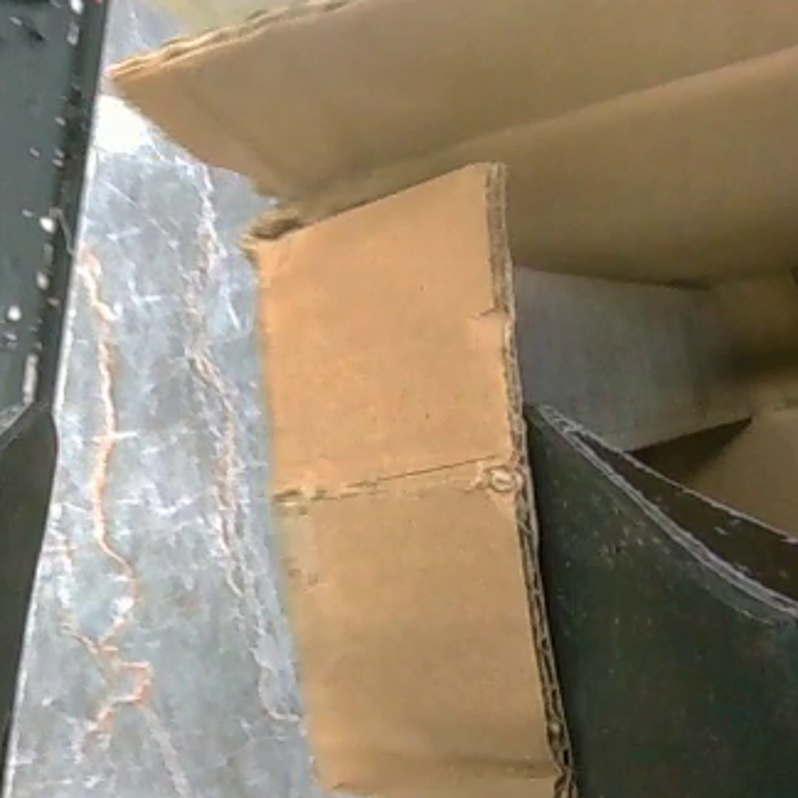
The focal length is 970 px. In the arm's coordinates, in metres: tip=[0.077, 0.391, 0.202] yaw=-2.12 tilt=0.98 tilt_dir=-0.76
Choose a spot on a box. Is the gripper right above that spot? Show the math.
Box: pixel (767, 107)
Spot straight below the gripper: (281, 429)
Offset right in the picture ≈ 0.076 m
Offset up in the picture ≈ 0.051 m
Picture right, in the arm's axes = (cos(yaw), sin(yaw)) = (cos(-2.12), sin(-2.12)) = (-0.522, -0.853)
Picture up, in the arm's axes = (-sin(yaw), cos(yaw)) = (0.853, -0.522)
Move = offset right * picture right + offset up * picture up = 0.076 * (-0.522, -0.853) + 0.051 * (0.853, -0.522) = (0.004, -0.091) m
New position = tip + move = (0.077, 0.391) + (0.004, -0.091) = (0.081, 0.300) m
Length of the move = sqrt(0.004^2 + (-0.091)^2) = 0.091 m
Lined up (within 0.02 m)? 0.091 >= 0.02, so no
